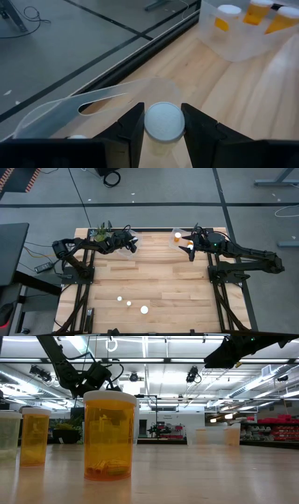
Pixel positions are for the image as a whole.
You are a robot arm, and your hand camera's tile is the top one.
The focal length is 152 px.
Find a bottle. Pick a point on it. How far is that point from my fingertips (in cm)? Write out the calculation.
Where the fingertips would meet: at (164, 111), depth: about 11.0 cm
Bottle: at (163, 122), depth: about 9.3 cm
Ahead = object depth - fingertip depth = 9.3 - 11.0 = -1.7 cm
Right of the fingertips: about -0.2 cm
Down from the fingertips: about 0.4 cm
Straight-line distance = sqrt(ahead^2 + right^2 + down^2) = sqrt((-1.7)^2 + (-0.2)^2 + 0.4^2) = 1.8 cm
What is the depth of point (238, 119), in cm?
21.7
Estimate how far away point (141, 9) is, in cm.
259.8
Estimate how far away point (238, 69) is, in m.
0.292
